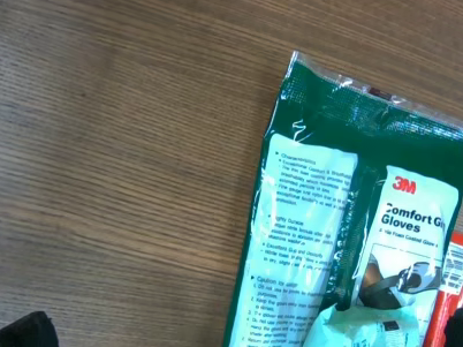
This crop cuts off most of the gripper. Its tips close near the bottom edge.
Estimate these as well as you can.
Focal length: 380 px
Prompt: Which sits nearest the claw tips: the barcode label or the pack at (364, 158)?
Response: pack

